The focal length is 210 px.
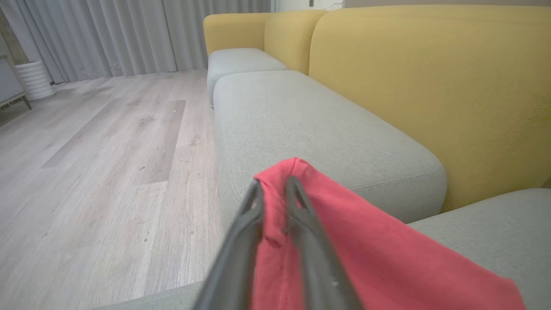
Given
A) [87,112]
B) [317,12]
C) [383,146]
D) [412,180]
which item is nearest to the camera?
[412,180]

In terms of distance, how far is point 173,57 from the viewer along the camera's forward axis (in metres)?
2.985

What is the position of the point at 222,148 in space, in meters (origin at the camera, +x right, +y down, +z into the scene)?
(-0.152, -0.044, 0.609)

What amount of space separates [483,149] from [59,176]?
1708mm

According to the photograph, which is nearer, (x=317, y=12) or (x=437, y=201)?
(x=437, y=201)

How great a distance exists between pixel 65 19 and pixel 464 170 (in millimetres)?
4076

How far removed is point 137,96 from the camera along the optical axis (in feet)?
6.992

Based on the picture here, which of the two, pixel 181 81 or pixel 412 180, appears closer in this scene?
pixel 412 180

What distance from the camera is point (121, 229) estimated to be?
2.538ft

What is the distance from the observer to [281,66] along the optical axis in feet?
4.850

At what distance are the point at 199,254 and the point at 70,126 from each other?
167.3 cm

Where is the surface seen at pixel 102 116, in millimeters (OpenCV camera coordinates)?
(-1431, -394, 1691)

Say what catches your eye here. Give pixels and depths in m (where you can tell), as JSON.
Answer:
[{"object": "white ribbed container", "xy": [36, 79]}, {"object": "pale wood-plank floor", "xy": [107, 150], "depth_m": 1.243}, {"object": "yellow backrest", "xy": [431, 86], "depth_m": 0.574}]

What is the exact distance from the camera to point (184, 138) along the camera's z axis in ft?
4.430

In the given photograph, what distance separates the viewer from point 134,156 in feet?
3.884

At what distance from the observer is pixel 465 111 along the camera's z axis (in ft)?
1.628

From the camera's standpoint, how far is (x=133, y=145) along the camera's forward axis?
1.282m

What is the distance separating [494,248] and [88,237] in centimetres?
111.1
